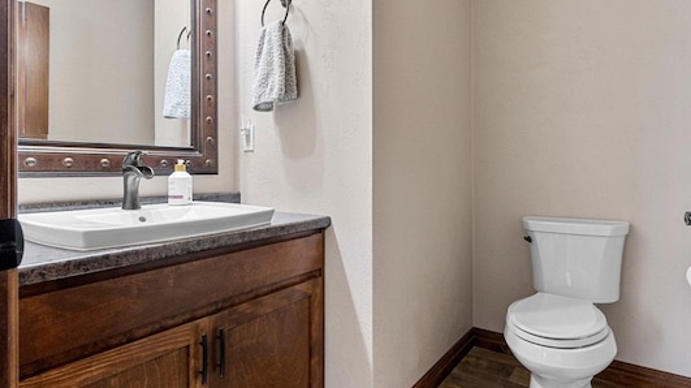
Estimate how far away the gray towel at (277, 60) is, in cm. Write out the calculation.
Opposite edges: (271, 23), (271, 111)
Actual span ≈ 34.1 cm
Apparent span = 111 - 23 = 88 px
Focal length ≈ 400 px
Depth = focal length × actual span / apparent span = 400 × 34.1 / 88 = 155.0 cm
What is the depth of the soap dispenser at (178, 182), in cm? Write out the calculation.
Opposite edges: (180, 159), (180, 205)
Actual span ≈ 17.5 cm
Apparent span = 205 - 159 = 46 px
Depth = focal length × actual span / apparent span = 400 × 17.5 / 46 = 152.2 cm
